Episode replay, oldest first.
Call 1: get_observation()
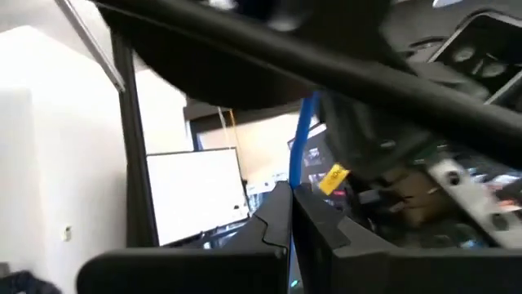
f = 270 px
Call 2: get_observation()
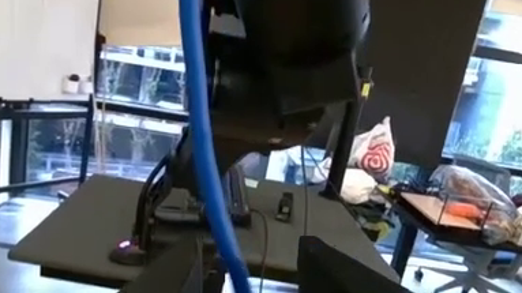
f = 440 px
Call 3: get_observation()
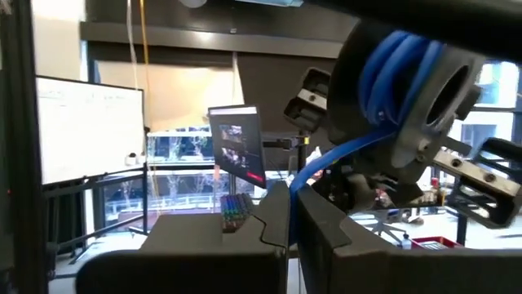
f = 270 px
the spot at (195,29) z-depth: 315 centimeters
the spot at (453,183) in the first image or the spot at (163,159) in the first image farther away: the spot at (163,159) in the first image
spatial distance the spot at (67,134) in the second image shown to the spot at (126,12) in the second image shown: 97 centimeters
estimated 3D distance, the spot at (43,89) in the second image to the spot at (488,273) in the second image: 321 centimeters
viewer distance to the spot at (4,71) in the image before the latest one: 249 centimeters
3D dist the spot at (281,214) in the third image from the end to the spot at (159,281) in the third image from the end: 4 centimeters
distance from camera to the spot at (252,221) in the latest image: 7 centimeters
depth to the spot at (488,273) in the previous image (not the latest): 311 centimeters
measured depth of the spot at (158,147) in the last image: 320 centimeters
